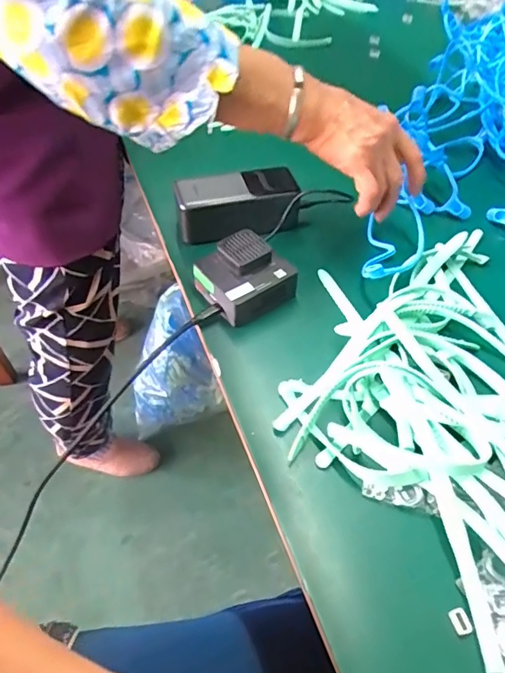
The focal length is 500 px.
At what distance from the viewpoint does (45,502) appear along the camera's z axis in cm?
106.3

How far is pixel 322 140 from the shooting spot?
47.0cm

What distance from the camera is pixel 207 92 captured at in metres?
0.408

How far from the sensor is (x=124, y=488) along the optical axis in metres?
1.121

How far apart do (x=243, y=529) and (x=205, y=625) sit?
0.586 m

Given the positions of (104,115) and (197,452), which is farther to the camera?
(197,452)

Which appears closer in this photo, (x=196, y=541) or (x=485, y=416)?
(x=485, y=416)

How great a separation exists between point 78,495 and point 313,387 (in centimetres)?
84.2

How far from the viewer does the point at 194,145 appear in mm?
453

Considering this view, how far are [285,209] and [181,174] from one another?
4.44 inches

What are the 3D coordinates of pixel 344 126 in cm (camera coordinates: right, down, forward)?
(8.5, -19.5, 46.6)

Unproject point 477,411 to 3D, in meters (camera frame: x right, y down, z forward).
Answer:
(0.181, 0.061, 0.404)

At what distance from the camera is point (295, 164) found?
0.567m

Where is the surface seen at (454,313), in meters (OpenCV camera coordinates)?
(0.192, -0.022, 0.475)

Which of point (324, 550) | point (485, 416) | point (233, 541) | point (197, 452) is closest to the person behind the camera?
point (324, 550)

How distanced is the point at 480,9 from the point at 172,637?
125.1 centimetres

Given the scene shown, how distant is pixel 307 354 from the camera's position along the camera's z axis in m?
0.446

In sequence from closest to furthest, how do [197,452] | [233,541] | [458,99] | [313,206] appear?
1. [313,206]
2. [458,99]
3. [233,541]
4. [197,452]

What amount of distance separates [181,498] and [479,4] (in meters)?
1.233

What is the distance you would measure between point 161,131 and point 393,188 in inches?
8.96

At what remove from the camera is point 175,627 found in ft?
1.570

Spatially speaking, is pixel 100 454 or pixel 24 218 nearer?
pixel 24 218

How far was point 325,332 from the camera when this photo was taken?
1.499ft
